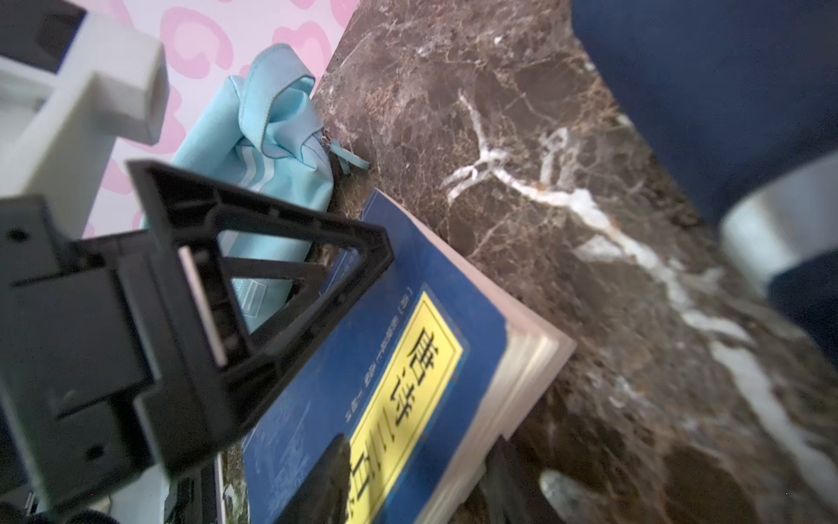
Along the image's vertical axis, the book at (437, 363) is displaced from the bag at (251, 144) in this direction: down.
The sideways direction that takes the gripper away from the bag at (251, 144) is right.
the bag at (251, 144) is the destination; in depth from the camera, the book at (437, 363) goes farther
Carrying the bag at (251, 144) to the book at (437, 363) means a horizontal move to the right in the frame.
